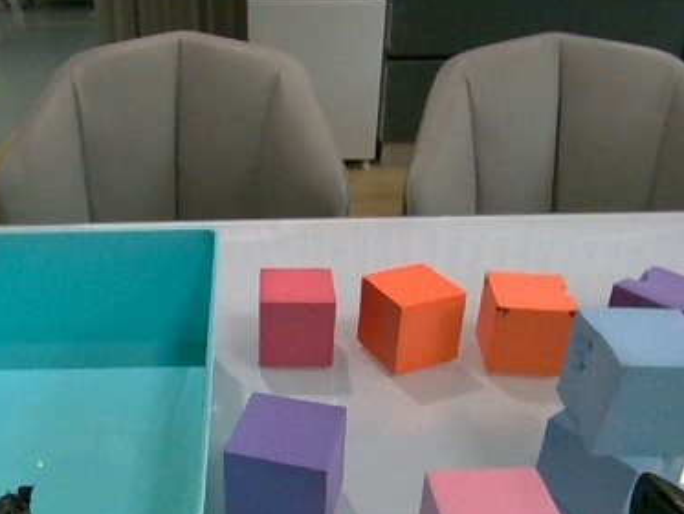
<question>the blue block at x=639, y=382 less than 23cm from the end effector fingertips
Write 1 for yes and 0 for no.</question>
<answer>0</answer>
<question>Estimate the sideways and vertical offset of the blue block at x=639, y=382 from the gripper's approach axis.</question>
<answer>19.0cm to the right and 13.8cm down</answer>
